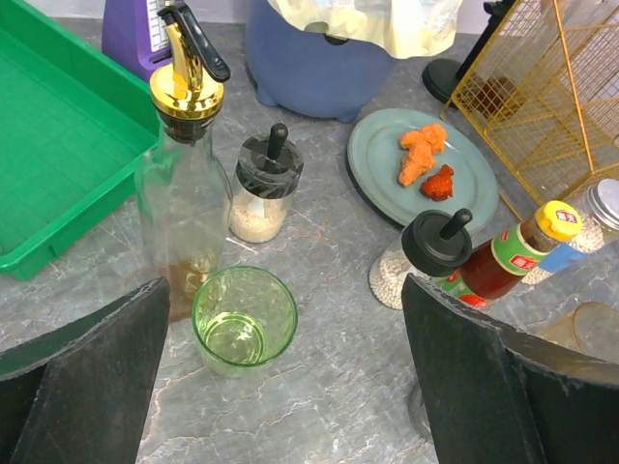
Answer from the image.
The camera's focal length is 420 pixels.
> In the OpenGL convention, where the camera looks down the negative z axis, which object has the more negative z value, the shaker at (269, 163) or the bottle at (184, 190)?
the shaker
> If depth is the z coordinate along the optical axis, pointing away from the lens, is the depth of the bottle at (184, 190) higher than that of the shaker?
no
